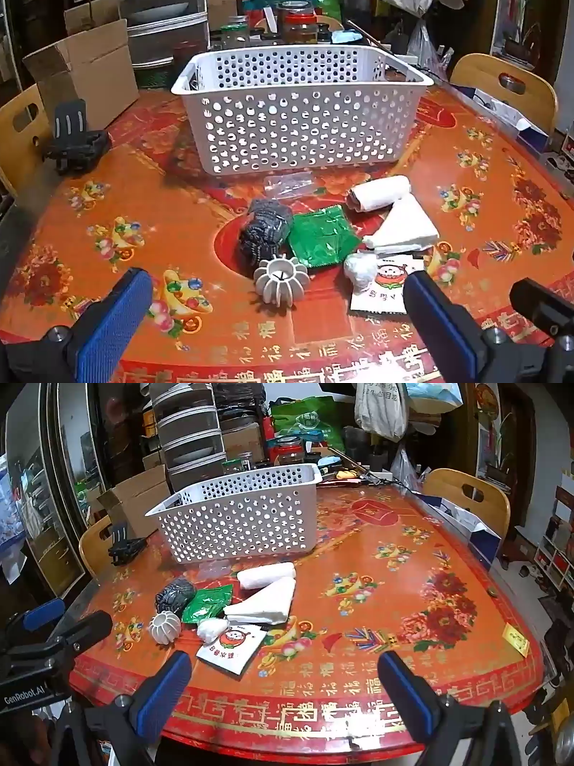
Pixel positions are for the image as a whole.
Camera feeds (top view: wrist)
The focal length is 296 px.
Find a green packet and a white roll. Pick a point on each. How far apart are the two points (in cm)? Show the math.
Green packet: at (321, 235), depth: about 27.9 cm
White roll: at (378, 194), depth: about 30.5 cm
Gap across the image: about 7.6 cm
Depth gap = 30.5 - 27.9 = 2.6 cm
Distance = sqrt(gap across the image^2 + depth gap^2) = sqrt(7.6^2 + 2.6^2) = 8.0 cm
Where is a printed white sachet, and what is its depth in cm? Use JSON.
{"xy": [380, 289], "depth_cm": 23.0}
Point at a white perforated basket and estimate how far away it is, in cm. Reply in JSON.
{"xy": [299, 116], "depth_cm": 31.3}
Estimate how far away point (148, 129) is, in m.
0.503
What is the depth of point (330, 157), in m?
0.365
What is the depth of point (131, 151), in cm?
44.2
